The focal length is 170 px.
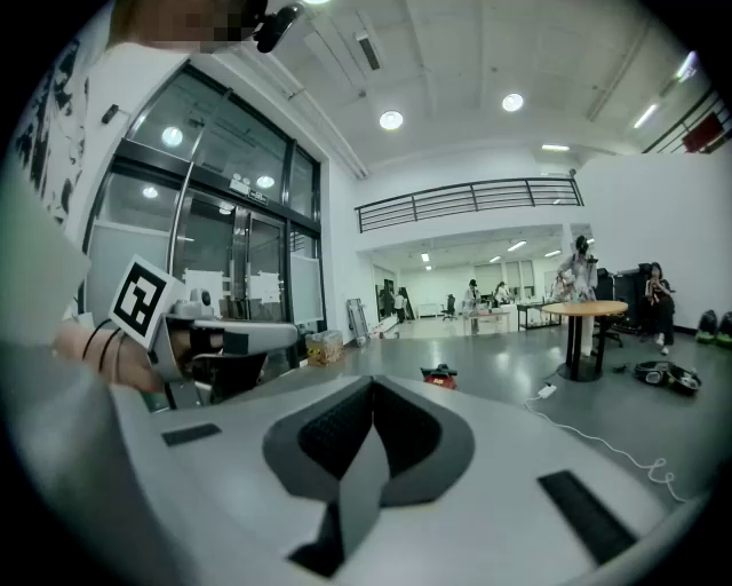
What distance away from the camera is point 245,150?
6.396ft

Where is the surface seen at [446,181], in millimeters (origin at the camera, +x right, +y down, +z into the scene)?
(1924, -2895, 3897)

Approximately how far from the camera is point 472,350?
8.798ft

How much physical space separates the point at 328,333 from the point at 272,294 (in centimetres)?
116.9

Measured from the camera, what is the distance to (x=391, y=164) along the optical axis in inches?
174.07

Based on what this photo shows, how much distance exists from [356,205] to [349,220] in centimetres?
78.7

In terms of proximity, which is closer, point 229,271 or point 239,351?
point 239,351

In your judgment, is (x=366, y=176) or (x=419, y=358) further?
(x=366, y=176)

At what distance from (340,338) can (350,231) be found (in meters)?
2.736

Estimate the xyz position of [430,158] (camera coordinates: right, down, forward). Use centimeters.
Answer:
(161.0, -374.3, 402.9)

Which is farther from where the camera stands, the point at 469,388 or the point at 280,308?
the point at 280,308

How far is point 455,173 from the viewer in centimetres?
381.3

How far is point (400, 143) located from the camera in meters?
3.758

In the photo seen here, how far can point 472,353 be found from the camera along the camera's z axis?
8.523 feet

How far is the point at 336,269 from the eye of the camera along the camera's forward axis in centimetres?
364.3

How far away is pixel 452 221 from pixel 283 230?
3632 millimetres

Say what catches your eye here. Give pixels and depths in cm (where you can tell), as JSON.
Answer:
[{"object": "round table", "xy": [583, 308]}, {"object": "vacuum cleaner", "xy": [440, 374], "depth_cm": 116.0}]

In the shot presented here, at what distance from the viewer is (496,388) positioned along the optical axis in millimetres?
1446
